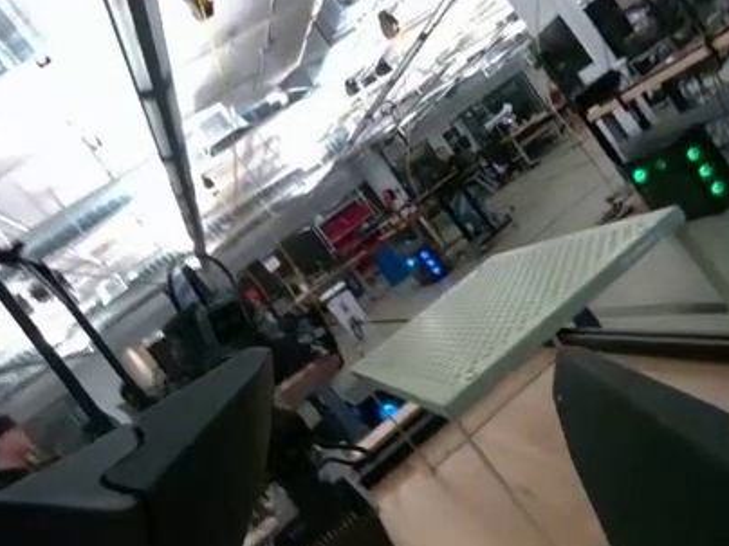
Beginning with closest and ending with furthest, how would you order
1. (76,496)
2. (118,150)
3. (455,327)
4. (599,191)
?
(76,496)
(455,327)
(118,150)
(599,191)

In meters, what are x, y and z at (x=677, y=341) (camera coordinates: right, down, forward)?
(0.294, 0.064, 0.547)

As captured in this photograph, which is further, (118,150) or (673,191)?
(118,150)

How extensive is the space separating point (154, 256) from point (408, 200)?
6.621ft

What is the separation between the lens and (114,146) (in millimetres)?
4000

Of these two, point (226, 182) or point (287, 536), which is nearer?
point (287, 536)

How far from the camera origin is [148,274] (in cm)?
434.4

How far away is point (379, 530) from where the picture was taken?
21.76 inches

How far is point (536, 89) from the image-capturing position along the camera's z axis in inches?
194.73

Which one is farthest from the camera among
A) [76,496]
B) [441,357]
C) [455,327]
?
[455,327]

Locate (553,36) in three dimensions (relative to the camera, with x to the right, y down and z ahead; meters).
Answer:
(1.321, -1.656, 4.098)

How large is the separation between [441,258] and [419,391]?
14.102ft

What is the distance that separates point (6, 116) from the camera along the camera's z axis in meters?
3.036

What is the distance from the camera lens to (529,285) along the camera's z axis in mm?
504

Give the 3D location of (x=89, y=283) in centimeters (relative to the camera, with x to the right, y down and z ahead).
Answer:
(-198.6, 7.8, 423.0)

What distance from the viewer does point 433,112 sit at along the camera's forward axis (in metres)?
4.818

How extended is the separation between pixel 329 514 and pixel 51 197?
162.06 inches

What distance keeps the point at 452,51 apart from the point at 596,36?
1.213 meters

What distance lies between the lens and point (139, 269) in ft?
14.175

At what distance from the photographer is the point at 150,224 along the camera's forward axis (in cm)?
433.3

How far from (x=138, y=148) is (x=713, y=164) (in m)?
3.704

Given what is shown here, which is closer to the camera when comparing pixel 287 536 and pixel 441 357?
pixel 441 357

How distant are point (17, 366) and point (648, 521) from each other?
4734 mm
